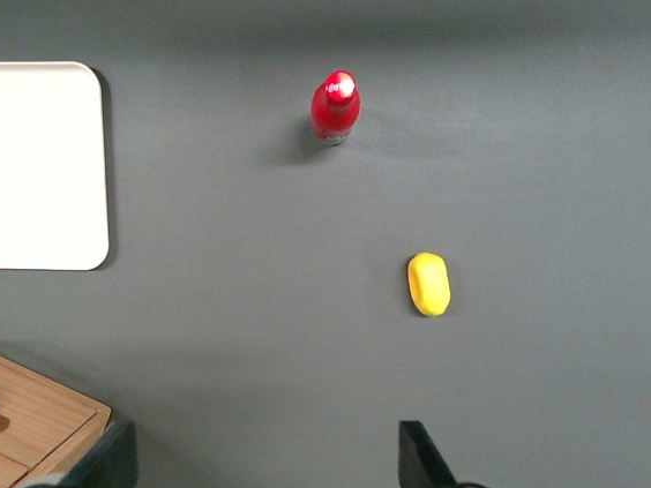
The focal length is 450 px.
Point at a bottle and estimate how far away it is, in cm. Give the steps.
Position in the image: (335, 104)
Edge pixels: (312, 107), (359, 107)
Size in the image = 359 - 312 = 47 px
True size ~ 4.8 cm
Distance = focal length * true size / size in the image = 450 * 4.8 / 47 = 46.0 cm
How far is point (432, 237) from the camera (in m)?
0.581
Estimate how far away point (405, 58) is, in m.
0.550
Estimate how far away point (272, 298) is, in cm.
59.8
